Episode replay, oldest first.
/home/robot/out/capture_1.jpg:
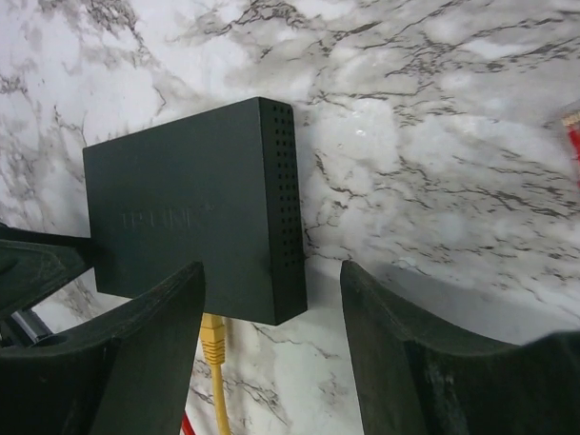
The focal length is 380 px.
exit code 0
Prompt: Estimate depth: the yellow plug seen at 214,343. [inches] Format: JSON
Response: {"value_in": 8.0}

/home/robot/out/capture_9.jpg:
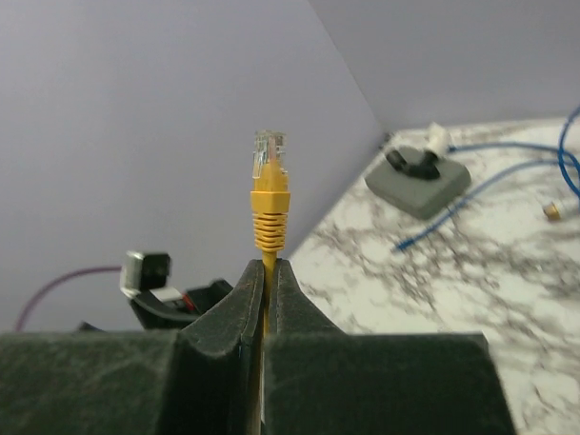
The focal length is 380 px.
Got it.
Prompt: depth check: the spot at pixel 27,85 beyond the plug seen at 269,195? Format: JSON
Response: {"value": true}

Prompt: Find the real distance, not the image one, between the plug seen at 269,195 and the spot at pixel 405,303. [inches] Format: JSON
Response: {"value_in": 20.0}

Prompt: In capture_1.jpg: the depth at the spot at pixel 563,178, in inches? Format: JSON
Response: {"value_in": 4.7}

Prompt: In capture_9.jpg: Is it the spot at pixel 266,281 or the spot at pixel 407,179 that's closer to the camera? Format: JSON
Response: {"value": "spot at pixel 266,281"}

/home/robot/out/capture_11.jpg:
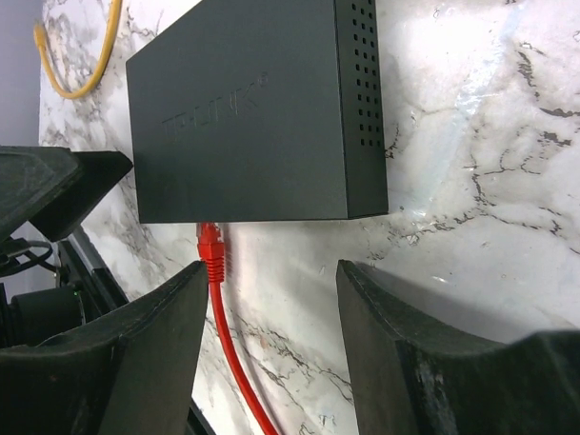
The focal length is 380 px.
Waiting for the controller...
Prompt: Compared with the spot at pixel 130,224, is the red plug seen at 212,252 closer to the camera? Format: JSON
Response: {"value": true}

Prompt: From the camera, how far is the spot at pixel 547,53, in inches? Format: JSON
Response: {"value_in": 3.9}

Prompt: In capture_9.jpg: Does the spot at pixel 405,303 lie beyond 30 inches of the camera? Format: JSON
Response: {"value": false}

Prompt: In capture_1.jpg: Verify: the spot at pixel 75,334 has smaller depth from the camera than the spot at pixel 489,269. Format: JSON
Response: {"value": true}

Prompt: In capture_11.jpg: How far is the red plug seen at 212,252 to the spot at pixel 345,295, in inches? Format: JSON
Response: {"value_in": 3.6}

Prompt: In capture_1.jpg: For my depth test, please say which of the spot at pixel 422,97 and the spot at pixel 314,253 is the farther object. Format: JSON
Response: {"value": "spot at pixel 314,253"}

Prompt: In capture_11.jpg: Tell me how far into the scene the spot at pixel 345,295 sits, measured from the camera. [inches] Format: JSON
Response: {"value_in": 4.9}

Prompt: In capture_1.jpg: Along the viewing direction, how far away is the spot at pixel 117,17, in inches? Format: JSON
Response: {"value_in": 10.1}

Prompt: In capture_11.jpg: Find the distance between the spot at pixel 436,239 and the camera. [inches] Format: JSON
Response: {"value_in": 4.9}

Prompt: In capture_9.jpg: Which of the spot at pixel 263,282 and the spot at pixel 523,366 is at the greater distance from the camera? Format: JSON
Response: {"value": "spot at pixel 523,366"}

